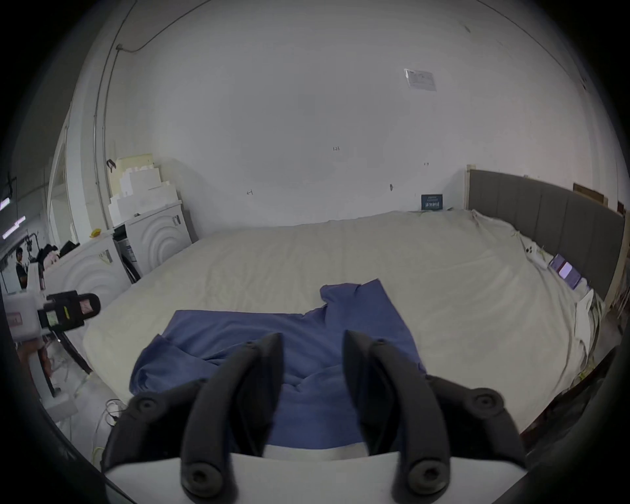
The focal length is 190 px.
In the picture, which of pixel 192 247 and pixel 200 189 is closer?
pixel 192 247

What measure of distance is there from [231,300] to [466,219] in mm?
1188

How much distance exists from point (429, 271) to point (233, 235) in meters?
1.145

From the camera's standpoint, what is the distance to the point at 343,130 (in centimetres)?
102.2

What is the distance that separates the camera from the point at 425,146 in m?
0.986

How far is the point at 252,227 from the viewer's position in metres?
1.358

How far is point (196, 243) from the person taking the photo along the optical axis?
115.3cm

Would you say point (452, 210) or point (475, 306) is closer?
point (475, 306)

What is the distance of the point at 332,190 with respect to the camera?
3.917ft

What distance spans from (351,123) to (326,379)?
4.216ft

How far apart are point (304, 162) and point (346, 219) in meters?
0.475

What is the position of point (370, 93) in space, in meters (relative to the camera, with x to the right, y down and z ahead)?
(0.359, -1.031, 0.886)

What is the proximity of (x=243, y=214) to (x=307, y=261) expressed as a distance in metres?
0.881

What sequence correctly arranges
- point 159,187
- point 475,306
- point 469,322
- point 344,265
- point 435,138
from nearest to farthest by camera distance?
point 469,322 → point 475,306 → point 344,265 → point 435,138 → point 159,187

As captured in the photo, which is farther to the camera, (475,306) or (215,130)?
(215,130)

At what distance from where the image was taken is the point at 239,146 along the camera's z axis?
1120 millimetres

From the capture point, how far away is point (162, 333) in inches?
15.40

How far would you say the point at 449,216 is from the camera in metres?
0.906

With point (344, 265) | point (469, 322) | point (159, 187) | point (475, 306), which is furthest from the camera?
point (159, 187)

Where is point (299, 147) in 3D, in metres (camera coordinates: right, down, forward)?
(-0.106, -0.689, 1.096)

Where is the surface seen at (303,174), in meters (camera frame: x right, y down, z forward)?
(-0.081, -0.520, 1.169)

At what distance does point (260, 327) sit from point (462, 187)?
151.7cm

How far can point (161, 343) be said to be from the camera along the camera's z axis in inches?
13.02
